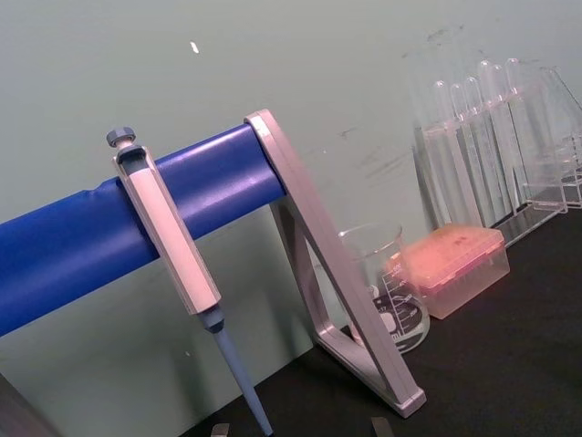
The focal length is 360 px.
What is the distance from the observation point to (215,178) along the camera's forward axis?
0.27 m

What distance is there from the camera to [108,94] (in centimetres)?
39.6

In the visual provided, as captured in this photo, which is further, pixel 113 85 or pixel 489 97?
pixel 489 97

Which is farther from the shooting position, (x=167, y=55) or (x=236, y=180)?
(x=167, y=55)

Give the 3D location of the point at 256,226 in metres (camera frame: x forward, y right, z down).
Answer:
(0.464, -0.044, 0.010)

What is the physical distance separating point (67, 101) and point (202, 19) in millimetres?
181

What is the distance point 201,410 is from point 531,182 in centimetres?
63.7

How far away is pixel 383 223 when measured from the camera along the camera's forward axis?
53.5cm

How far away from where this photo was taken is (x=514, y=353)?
374 millimetres

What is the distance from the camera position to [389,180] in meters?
0.55

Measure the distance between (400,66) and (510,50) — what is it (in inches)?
9.50

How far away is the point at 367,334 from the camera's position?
328 mm

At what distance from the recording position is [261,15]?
45.3cm

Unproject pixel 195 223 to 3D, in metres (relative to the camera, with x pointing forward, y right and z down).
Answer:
(0.261, -0.069, 0.004)

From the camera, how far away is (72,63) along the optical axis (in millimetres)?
381

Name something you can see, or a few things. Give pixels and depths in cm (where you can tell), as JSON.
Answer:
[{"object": "pipette", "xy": [173, 247]}, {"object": "blue bar stand", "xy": [82, 229], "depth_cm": 23.9}]

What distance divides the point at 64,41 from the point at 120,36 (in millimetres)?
57
